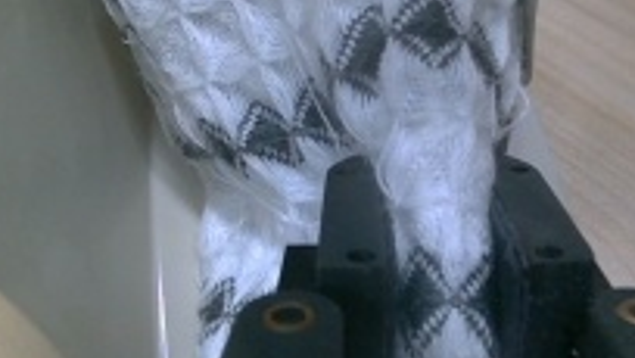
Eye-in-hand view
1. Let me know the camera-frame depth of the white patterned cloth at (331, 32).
9.7 cm
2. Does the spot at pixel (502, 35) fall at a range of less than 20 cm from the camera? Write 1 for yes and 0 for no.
1
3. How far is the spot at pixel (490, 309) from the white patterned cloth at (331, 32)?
4.4 cm
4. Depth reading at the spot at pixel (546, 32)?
15.3 cm
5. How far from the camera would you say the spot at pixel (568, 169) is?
13.6 cm
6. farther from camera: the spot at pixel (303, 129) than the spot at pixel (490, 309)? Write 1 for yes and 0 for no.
1
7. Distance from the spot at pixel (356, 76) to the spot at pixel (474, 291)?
3.4 cm
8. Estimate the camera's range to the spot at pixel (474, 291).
8.3 cm
